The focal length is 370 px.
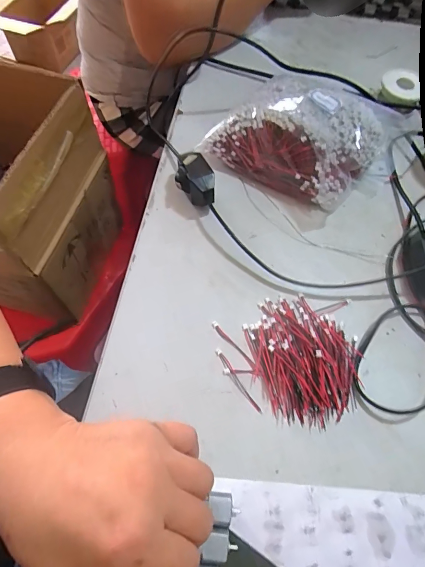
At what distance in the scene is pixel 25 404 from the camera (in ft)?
0.690

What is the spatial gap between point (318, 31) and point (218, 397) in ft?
1.657

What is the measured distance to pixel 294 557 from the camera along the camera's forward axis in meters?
0.240

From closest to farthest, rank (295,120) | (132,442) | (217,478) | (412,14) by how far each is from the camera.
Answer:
(132,442) < (217,478) < (295,120) < (412,14)

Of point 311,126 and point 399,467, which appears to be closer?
point 399,467

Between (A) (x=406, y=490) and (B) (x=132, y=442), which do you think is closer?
(B) (x=132, y=442)

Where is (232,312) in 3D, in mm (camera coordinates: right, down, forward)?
(18, 25, 318)

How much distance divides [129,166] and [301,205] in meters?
0.518

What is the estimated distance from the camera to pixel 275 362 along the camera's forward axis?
29.1 centimetres

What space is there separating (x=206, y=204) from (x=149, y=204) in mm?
57

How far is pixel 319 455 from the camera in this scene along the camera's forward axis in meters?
0.270

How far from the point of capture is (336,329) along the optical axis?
0.304 metres

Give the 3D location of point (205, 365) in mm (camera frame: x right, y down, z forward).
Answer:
(-6, 66, 297)

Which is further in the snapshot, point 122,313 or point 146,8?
point 146,8

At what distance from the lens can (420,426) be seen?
0.282m

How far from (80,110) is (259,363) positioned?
392 mm

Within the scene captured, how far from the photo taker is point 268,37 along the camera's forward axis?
1.610ft

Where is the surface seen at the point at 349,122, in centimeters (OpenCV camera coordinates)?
(13.4, -15.8, 36.1)

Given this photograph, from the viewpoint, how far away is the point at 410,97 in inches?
16.81

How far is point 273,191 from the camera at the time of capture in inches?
14.60

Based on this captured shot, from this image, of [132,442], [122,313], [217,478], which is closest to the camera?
[132,442]

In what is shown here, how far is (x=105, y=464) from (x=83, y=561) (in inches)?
1.61

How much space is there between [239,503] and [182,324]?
5.40 inches
